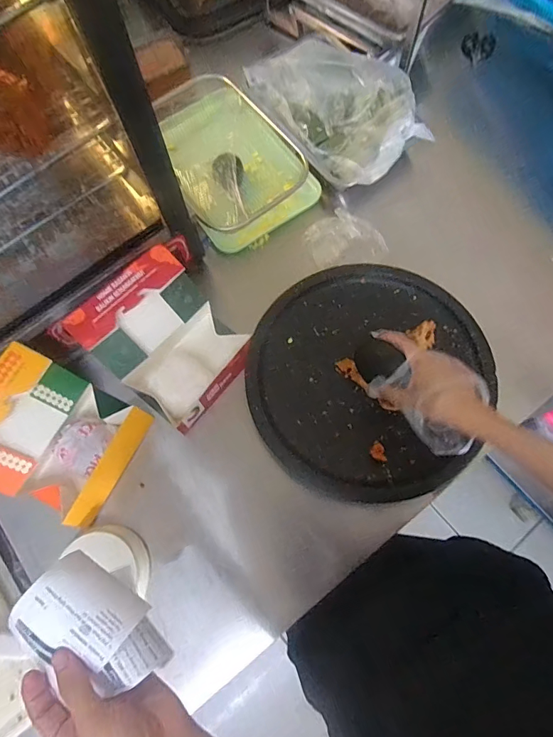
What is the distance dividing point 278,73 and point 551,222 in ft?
2.490

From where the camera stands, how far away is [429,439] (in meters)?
0.498

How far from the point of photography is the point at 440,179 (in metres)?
1.139

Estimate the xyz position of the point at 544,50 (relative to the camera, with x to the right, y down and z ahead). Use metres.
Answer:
(0.551, -0.656, 0.852)

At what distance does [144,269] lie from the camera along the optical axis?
22.71 inches

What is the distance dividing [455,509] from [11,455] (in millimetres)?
1228

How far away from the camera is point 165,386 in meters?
0.603

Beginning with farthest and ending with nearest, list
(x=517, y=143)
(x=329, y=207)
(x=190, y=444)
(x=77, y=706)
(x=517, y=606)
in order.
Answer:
1. (x=517, y=143)
2. (x=329, y=207)
3. (x=190, y=444)
4. (x=517, y=606)
5. (x=77, y=706)

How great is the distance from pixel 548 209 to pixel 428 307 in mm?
655

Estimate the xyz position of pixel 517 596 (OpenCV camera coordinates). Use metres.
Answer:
(0.277, 0.261, 0.475)

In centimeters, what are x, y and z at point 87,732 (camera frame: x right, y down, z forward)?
(-12.7, 24.4, 27.7)

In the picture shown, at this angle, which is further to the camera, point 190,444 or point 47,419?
point 190,444

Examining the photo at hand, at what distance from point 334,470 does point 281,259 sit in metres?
0.452

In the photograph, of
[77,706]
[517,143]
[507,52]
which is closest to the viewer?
[77,706]

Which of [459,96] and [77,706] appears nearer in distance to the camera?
[77,706]

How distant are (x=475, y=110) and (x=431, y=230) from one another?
0.313 metres

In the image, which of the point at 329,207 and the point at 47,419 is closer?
the point at 47,419

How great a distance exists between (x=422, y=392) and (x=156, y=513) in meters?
0.415

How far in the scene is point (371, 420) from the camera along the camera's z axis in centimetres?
58.2

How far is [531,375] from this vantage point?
120.8cm

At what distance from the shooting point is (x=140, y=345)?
1.938ft

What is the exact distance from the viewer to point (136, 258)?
58.3 cm

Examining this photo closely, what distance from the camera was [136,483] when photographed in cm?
60.2
